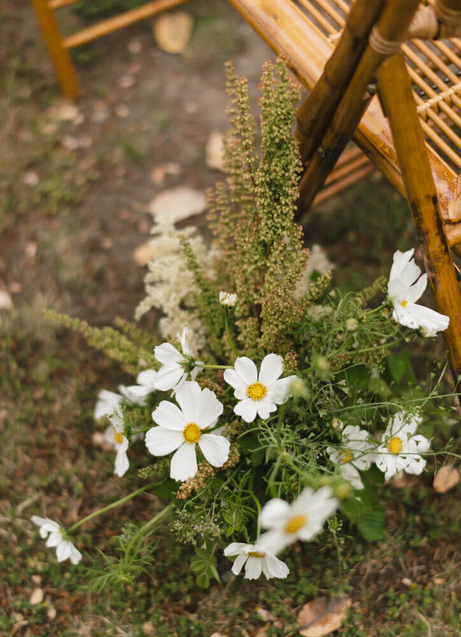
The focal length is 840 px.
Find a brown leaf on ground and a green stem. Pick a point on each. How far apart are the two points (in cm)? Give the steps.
Brown leaf on ground: at (173, 31), depth ≈ 112.3 cm
Green stem: at (113, 505), depth ≈ 69.4 cm
Gap in the image plane ≈ 53.7 cm
Depth gap = 112.3 − 69.4 = 42.9 cm
Distance = √(gap in the image plane² + depth gap²) = √(53.7² + 42.9²) = 68.7 cm
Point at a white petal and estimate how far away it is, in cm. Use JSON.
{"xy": [189, 399], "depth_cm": 64.3}
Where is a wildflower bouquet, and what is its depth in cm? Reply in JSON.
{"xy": [258, 374], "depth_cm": 66.6}
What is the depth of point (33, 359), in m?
0.92
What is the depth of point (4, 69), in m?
1.10
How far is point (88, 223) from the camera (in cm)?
100.3
